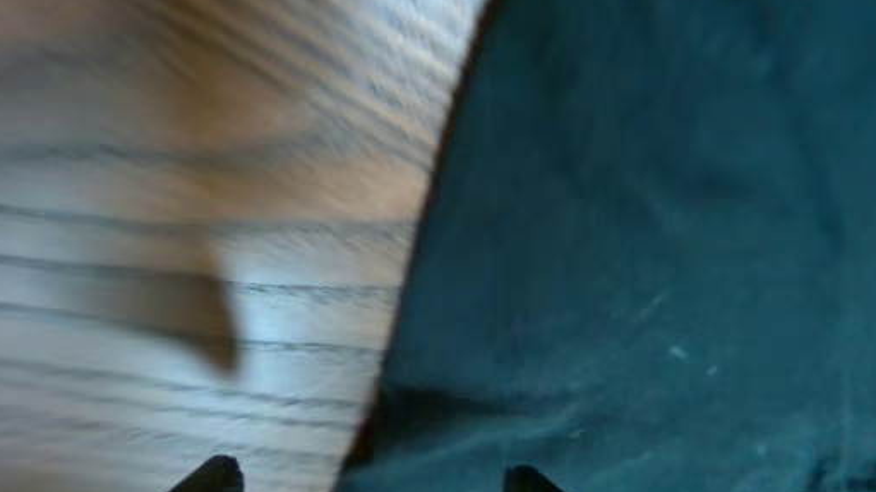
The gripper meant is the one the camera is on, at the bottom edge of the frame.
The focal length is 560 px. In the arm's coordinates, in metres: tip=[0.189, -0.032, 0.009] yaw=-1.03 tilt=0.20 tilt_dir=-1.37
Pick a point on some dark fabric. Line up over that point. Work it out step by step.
Dark fabric: pixel (657, 340)
Going straight down, the gripper lands at: (351, 400)
Error right in the picture: about 0.067 m
Error up in the picture: about 0.008 m
Picture right, in the arm's axes = (cos(yaw), sin(yaw)) = (cos(-1.03), sin(-1.03)) = (0.515, -0.857)
Picture up, in the arm's axes = (-sin(yaw), cos(yaw)) = (0.857, 0.515)
Move = error right * picture right + error up * picture up = 0.067 * (0.515, -0.857) + 0.008 * (0.857, 0.515) = (0.041, -0.053) m
New position = tip + move = (0.189, -0.032) + (0.041, -0.053) = (0.230, -0.085) m
Length of the move = sqrt(0.041^2 + (-0.053)^2) = 0.067 m
Already lined up (within 0.02 m)? 0.067 >= 0.02, so no
